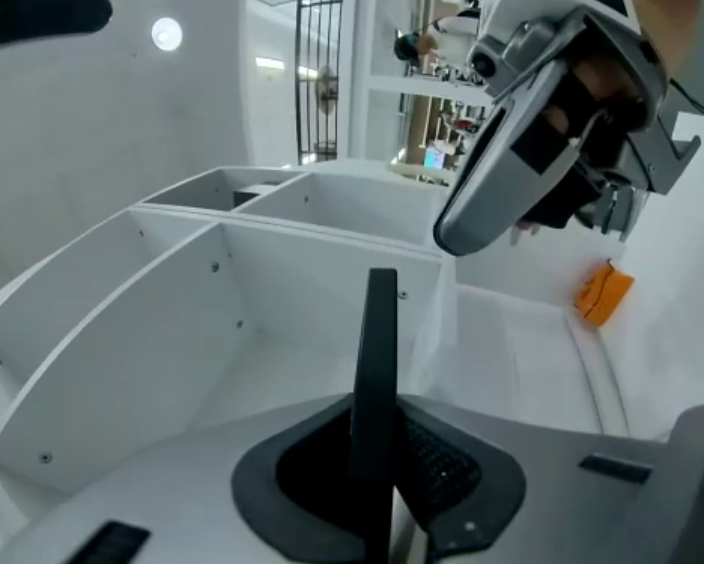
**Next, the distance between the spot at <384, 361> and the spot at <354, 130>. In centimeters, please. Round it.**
Approx. 438 cm.

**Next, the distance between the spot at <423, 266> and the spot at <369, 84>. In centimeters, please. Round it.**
Approx. 436 cm.

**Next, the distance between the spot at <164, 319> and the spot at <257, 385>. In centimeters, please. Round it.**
Approx. 19 cm.

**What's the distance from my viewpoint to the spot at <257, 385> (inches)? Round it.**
Approx. 14 in.

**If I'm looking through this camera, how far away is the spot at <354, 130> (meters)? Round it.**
Approx. 3.55 m.

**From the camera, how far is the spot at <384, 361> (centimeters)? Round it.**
Approx. 10 cm.

